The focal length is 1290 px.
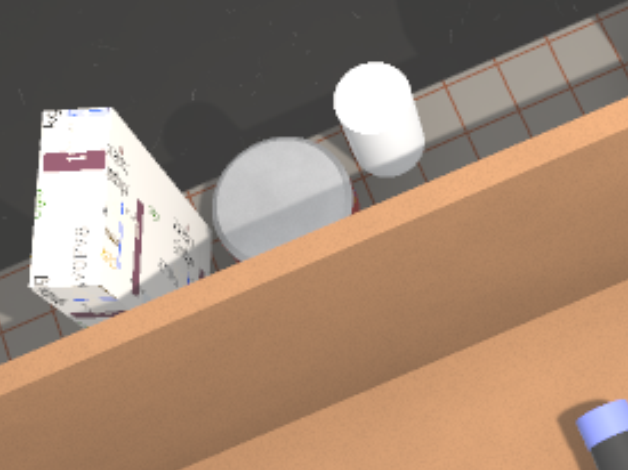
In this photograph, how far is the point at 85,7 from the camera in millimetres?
1616

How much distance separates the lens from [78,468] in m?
0.687

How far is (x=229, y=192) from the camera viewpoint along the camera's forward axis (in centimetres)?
77.7

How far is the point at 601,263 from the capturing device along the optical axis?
69.7 cm

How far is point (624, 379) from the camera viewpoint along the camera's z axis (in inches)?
28.44

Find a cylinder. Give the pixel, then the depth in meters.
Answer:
[380,119], 0.741 meters

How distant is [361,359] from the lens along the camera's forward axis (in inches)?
27.36

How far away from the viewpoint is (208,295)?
55.5 centimetres
